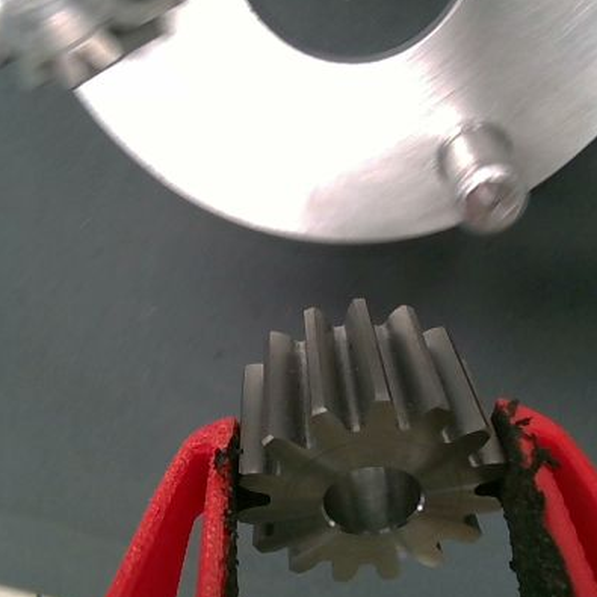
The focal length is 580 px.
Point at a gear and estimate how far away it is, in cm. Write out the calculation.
Pixel: (372, 452)
Edge pixels: (240, 443), (494, 435)
Apparent size = √((494 − 240)² + (443 − 435)²) = 254 px
Real size ≈ 3.7 cm
Depth = focal length × real size ÷ apparent size = 580 × 3.7 ÷ 254 = 8.4 cm
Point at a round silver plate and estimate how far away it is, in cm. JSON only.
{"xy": [298, 144], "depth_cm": 13.4}
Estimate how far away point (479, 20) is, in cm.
11.9
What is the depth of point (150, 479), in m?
0.207
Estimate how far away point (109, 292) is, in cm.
16.6
